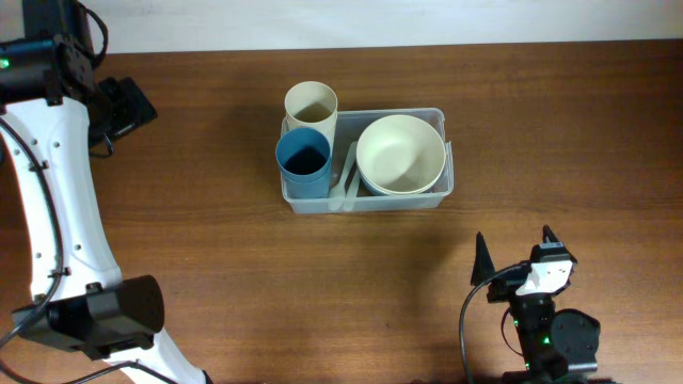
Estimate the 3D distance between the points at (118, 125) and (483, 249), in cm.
52.5
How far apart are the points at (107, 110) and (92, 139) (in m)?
0.054
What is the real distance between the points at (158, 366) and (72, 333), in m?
0.115
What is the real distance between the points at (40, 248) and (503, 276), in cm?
55.2
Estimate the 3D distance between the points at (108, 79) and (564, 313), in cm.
63.4
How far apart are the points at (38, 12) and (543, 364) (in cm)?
71.0
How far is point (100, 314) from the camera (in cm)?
42.5
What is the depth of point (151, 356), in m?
0.538
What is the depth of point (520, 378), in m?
0.700
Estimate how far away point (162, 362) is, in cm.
56.5
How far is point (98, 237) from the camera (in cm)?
45.7
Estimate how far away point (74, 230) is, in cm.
43.0
